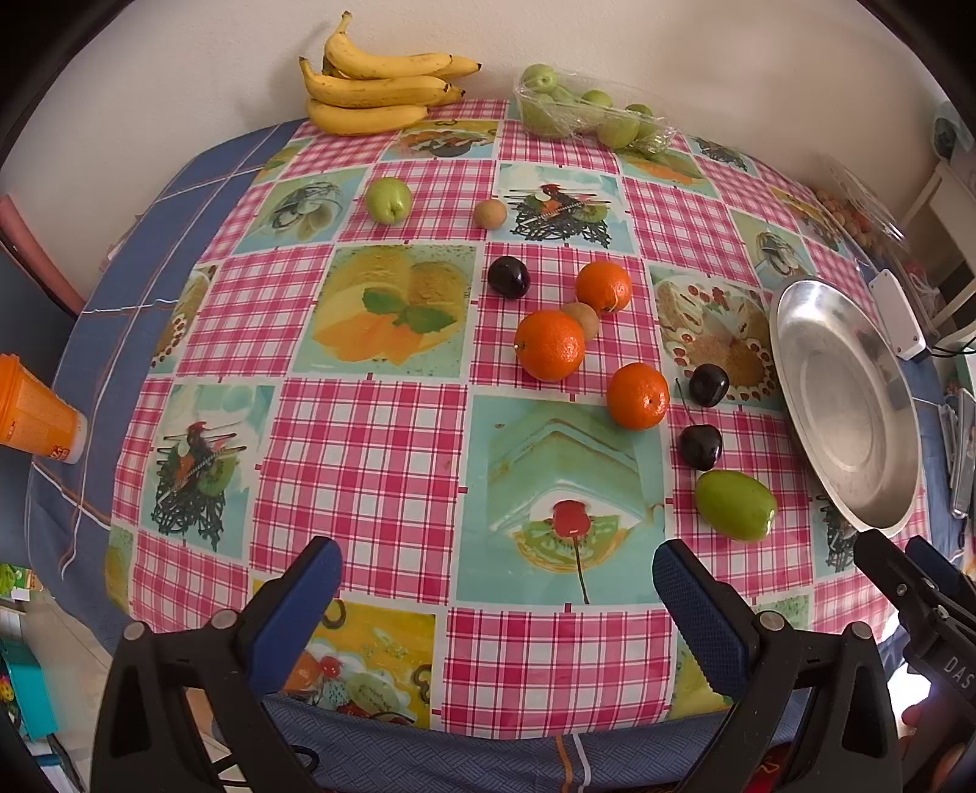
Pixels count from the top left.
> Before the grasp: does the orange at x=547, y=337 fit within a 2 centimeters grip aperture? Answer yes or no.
no
